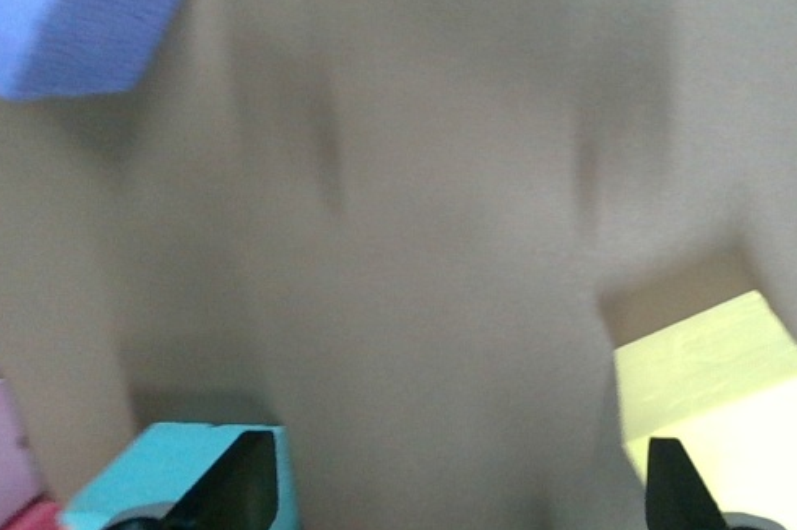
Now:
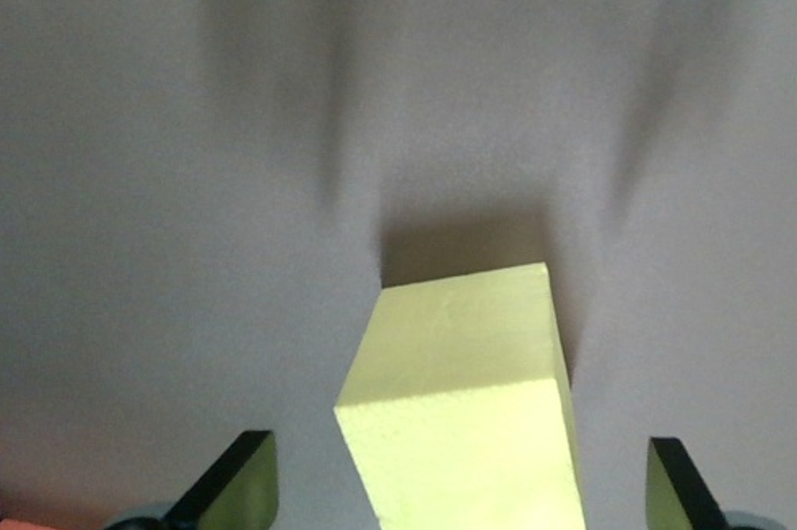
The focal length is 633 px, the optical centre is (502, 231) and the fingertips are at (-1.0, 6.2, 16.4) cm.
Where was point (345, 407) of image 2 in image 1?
[635, 440]
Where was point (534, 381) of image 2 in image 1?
[795, 378]
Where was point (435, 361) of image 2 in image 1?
[695, 387]
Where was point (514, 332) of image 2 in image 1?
[756, 347]
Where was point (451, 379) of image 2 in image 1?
[718, 396]
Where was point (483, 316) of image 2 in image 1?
[720, 344]
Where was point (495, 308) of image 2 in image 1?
[728, 335]
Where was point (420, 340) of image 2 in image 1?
[675, 375]
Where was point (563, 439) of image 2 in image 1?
out of view
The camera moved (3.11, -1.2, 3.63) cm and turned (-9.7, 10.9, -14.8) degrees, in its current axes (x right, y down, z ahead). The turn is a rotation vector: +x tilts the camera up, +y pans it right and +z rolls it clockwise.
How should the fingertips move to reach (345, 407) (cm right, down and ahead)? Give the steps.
In image 1: (635, 440)
Lens distortion: small
With the camera's turn undone = (635, 440) rotated by (9.7, -10.9, 14.8) degrees = (470, 335)
Disparity in x = 470 − 345 = 125 px
Pixels from centre = 470 − 502 = -32 px
Depth = (focal length × move right − pixels from centre × move ahead) ÷ disparity = (633 × 3.11 − (-32) × 3.63) ÷ 125 = (1968.63 − (-116.16)) ÷ 125 = 2084.79 ÷ 125 = 16.7 cm
Right of the camera = (x − centre x) × depth ÷ focal length = (345 − 502) × 16.7 ÷ 633 = -4.1 cm
Down from the camera = (y − centre y) × depth ÷ focal length = (407 − 231) × 16.7 ÷ 633 = 4.6 cm
Offset = (right, down, depth) − fingertips = (-4.1, 4.6, 16.7) − (-1.0, 6.2, 16.4) = (-3.1, -1.6, 0.3) cm
Would the fingertips close on that exact spot? maybe
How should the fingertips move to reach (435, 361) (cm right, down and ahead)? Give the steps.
In image 1: (695, 387)
Lens distortion: small
With the camera's turn undone = (695, 387) rotated by (9.7, -10.9, 14.8) degrees = (537, 301)
Disparity in x = 537 − 435 = 102 px
Pixels from centre = 537 − 502 = 35 px
Depth = (focal length × move right − pixels from centre × move ahead) ÷ disparity = (633 × 3.11 − 35 × 3.63) ÷ 102 = (1968.63 − 127.05) ÷ 102 = 1841.58 ÷ 102 = 18.1 cm
Right of the camera = (x − centre x) × depth ÷ focal length = (435 − 502) × 18.1 ÷ 633 = -1.9 cm
Down from the camera = (y − centre y) × depth ÷ focal length = (361 − 231) × 18.1 ÷ 633 = 3.7 cm
Offset = (right, down, depth) − fingertips = (-1.9, 3.7, 18.1) − (-1.0, 6.2, 16.4) = (-0.9, -2.5, 1.7) cm
Would the fingertips close on that exact spot? no
